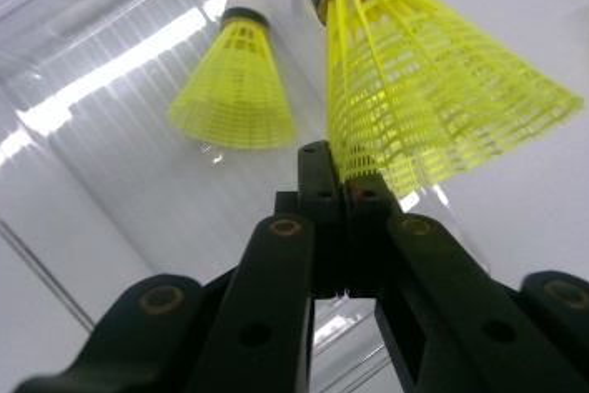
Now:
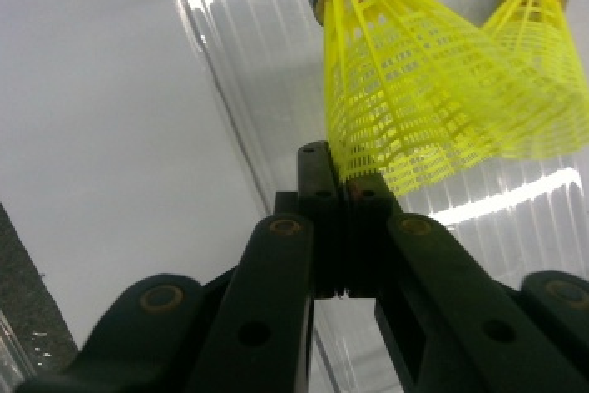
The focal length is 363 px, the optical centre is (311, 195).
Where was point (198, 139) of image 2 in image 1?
[36, 200]
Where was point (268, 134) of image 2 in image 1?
[90, 181]
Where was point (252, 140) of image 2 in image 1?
[79, 189]
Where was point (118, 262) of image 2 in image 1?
[2, 312]
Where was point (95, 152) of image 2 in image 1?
out of view
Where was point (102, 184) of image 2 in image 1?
out of view
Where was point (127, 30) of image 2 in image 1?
out of view
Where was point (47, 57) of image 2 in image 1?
out of view
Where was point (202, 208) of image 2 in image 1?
[56, 252]
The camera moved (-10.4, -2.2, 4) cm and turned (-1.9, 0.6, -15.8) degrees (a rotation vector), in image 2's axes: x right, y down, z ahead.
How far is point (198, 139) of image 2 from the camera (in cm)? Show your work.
Match in image 1: (36, 200)
Lens distortion: small
Without the rotation = (36, 200) rotated by (1.9, -0.6, 15.8) degrees = (40, 112)
Shift in x = 40 - 198 = -158 px
Pixels from centre = 40 - 311 = -271 px
Depth = (focal length × move right - pixels from centre × move ahead) / shift = (363 × (-10.4) - (-271) × 4) / (-158) = (-3775.2 - (-1084)) / (-158) = -2691.2 / (-158) = 17.0 cm
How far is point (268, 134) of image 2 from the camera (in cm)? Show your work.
Match in image 1: (90, 181)
Lens distortion: small
Without the rotation = (90, 181) rotated by (1.9, -0.6, 15.8) degrees = (98, 108)
Shift in x = 98 - 268 = -170 px
Pixels from centre = 98 - 311 = -213 px
Depth = (focal length × move right - pixels from centre × move ahead) / shift = (363 × (-10.4) - (-213) × 4) / (-170) = (-3775.2 - (-852)) / (-170) = -2923.2 / (-170) = 17.2 cm
